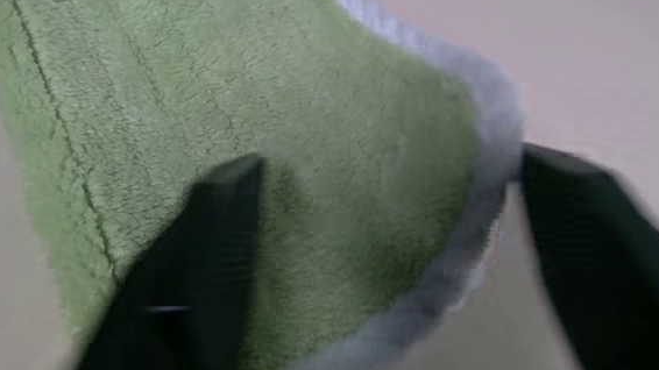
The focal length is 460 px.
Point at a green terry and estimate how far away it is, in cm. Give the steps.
Position in the image: (165, 40)
Endpoints: (7, 121), (475, 121)
Apparent size = 475 - 7 = 468 px
Real size ≈ 11.3 cm
Depth = focal length × real size / apparent size = 460 × 11.3 / 468 = 11.1 cm
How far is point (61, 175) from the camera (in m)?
0.102
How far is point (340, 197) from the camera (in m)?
0.105
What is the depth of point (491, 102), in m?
0.110
